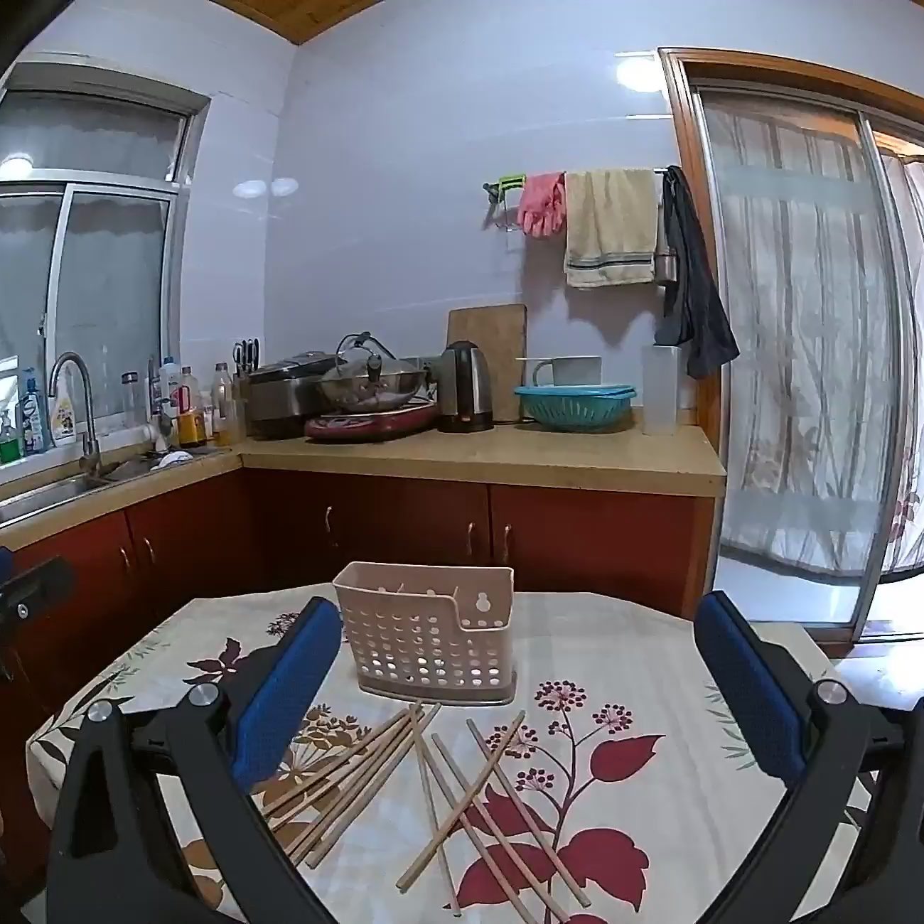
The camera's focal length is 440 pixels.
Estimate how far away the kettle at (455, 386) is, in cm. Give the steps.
True size ~ 13.4 cm
Opposite edges: (437, 387), (489, 386)
Size in the image = sqrt((489 - 437)**2 + (387 - 386)**2) = 52 px
Depth = focal length * true size / size in the image = 440 * 13.4 / 52 = 113.4 cm
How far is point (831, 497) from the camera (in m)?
1.22
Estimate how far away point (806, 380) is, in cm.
118.9
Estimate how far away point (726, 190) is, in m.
1.11
